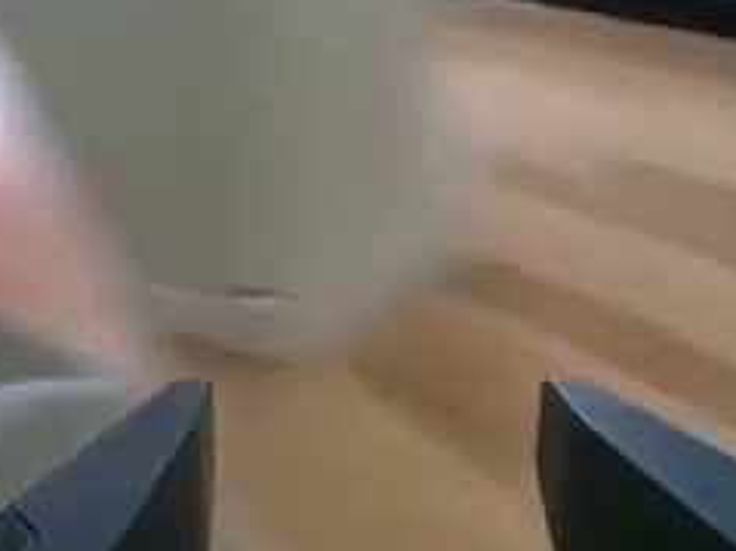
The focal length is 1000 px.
sensor-to-point at (161, 1) distance - 22.5 cm
the point at (657, 247) range from camera - 28.9 cm
closer one (the point at (158, 136), the point at (679, 506)) - the point at (679, 506)
the point at (441, 130) depth from viewpoint - 28.9 cm
the point at (198, 275) observed depth - 29.2 cm
the point at (50, 358) distance from lens - 33.0 cm
range the point at (198, 275) to the point at (161, 1) - 9.2 cm
